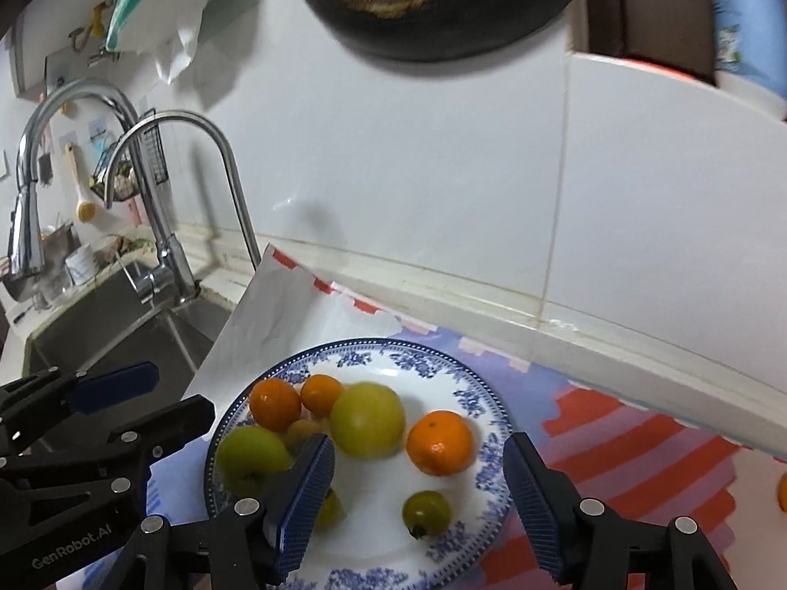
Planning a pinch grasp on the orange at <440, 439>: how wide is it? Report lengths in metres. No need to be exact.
Close to 0.04 metres.
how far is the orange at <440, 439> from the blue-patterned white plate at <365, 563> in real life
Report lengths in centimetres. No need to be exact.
Around 9 centimetres.
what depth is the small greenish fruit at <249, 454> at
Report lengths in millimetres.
Somewhere near 183 millimetres.
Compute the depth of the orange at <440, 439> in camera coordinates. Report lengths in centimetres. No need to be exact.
The camera is 20 centimetres from the orange at <440, 439>.
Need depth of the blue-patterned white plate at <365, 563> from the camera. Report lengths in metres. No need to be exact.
That's 0.17 metres.
